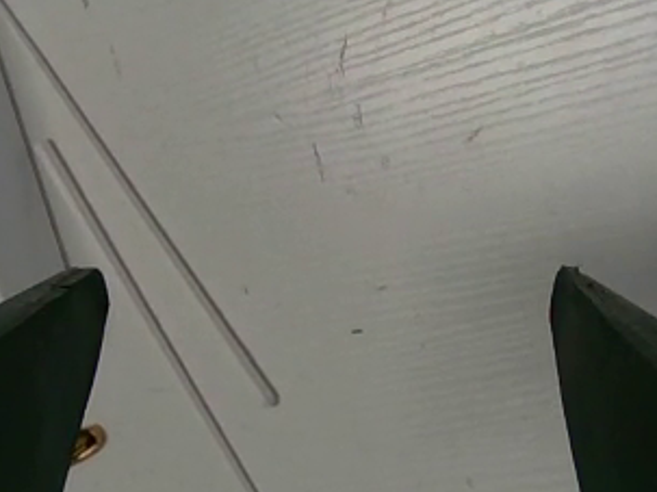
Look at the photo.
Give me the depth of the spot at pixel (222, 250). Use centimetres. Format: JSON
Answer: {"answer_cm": 36.3}
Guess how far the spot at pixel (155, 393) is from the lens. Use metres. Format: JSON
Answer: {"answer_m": 0.394}
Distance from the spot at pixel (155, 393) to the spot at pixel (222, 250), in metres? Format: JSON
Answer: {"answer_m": 0.079}
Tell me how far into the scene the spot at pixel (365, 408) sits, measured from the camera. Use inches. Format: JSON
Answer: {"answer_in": 13.8}
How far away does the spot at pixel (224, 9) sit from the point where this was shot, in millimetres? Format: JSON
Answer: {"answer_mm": 341}
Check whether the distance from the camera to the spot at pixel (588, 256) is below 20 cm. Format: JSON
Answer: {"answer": false}
